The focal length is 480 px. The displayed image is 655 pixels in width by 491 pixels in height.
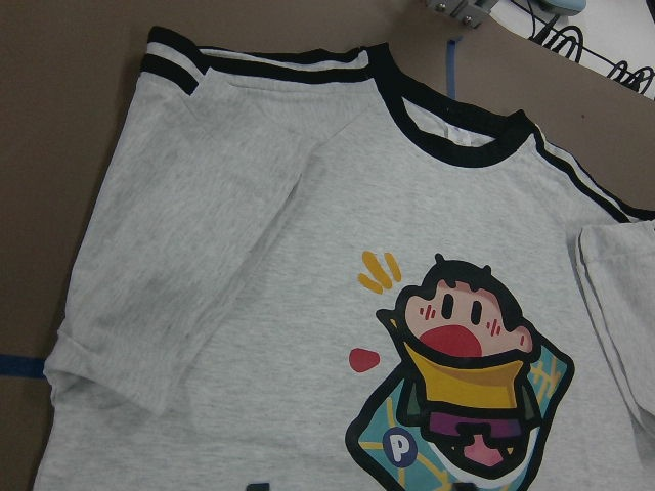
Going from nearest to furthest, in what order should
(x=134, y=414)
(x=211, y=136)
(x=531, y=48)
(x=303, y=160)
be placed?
(x=134, y=414), (x=211, y=136), (x=303, y=160), (x=531, y=48)

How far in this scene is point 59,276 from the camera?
0.865ft

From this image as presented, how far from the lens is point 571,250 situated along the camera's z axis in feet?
1.479

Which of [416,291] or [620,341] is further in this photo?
[620,341]

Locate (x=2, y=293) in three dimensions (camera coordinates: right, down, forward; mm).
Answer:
(-171, 24, 249)

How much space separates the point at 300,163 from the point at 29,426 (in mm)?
227

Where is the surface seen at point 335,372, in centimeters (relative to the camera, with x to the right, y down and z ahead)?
(0.5, 8.1, 31.1)

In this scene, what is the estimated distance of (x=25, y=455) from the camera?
0.232 m

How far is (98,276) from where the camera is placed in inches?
10.50

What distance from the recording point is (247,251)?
307mm

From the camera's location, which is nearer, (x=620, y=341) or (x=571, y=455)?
(x=571, y=455)

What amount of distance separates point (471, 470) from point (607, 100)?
472 millimetres

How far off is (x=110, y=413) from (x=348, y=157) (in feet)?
0.783

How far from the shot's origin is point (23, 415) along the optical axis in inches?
9.31

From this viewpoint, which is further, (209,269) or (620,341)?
(620,341)

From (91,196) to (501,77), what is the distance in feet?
1.347

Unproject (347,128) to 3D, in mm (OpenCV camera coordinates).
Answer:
(15, -96, 380)

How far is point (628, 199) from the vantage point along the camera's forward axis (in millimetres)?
524

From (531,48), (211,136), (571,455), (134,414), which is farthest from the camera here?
(531,48)

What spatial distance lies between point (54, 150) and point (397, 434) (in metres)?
0.278

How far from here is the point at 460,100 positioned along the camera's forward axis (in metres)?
0.454

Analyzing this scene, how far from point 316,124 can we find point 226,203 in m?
0.103

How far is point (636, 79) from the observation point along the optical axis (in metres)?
0.703
